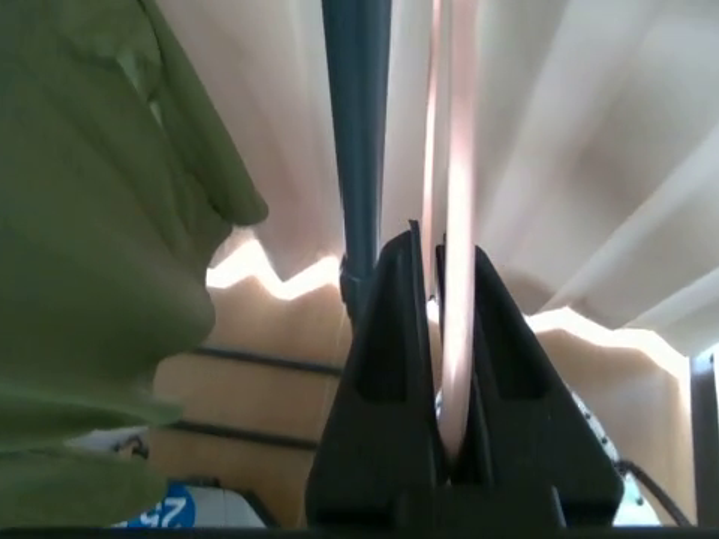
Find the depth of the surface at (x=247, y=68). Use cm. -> Its depth is about 45.1 cm.
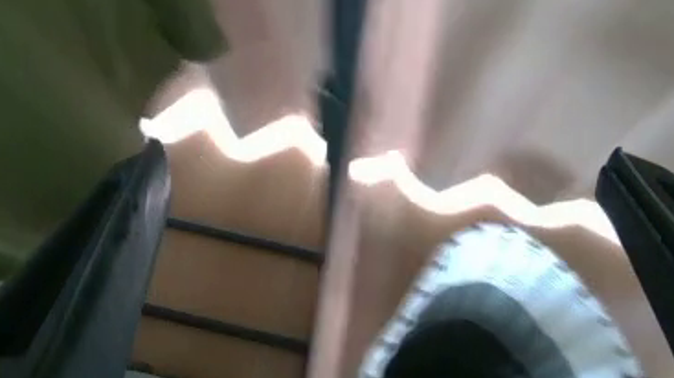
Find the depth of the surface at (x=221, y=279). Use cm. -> Its depth is about 101.9 cm.
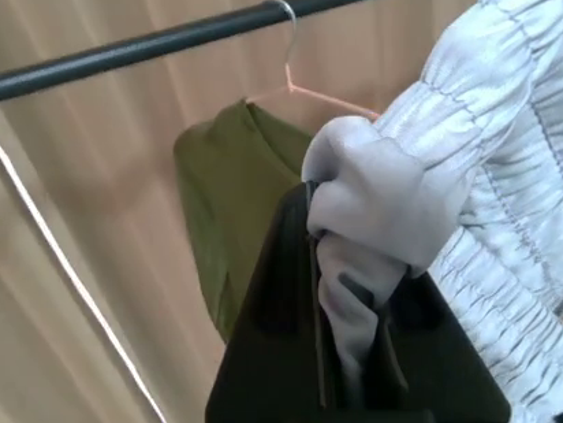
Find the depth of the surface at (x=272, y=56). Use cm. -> Its depth is about 63.1 cm.
